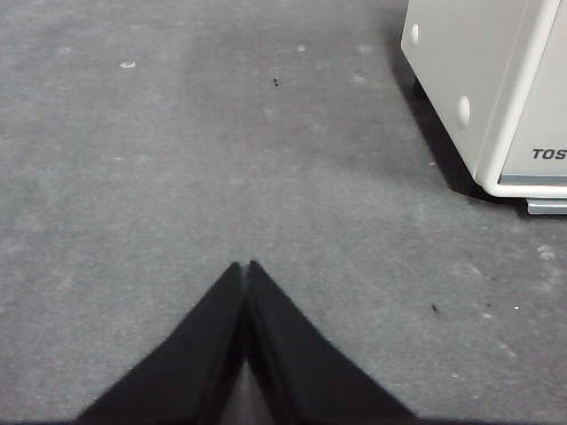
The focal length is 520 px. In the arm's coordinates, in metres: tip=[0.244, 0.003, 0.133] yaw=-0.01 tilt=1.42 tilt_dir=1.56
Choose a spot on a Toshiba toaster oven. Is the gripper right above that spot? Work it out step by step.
Toshiba toaster oven: at (512, 25)
Spot straight below the gripper: below the picture
Offset right in the picture ≈ 0.133 m
Offset up in the picture ≈ 0.165 m
Picture right, in the arm's axes = (cos(yaw), sin(yaw)) = (cos(-0.01), sin(-0.01)) = (1.000, -0.010)
Picture up, in the arm's axes = (-sin(yaw), cos(yaw)) = (0.010, 1.000)
Move = offset right × picture right + offset up × picture up = 0.133 × (1.000, -0.010) + 0.165 × (0.010, 1.000) = (0.135, 0.164) m
New position = tip + move = (0.244, 0.003) + (0.135, 0.164) = (0.379, 0.167) m
Distance to move = √(0.135² + 0.164²) = 0.212 m
Lined up (within 0.02 m)? 0.212 ≥ 0.02, so no
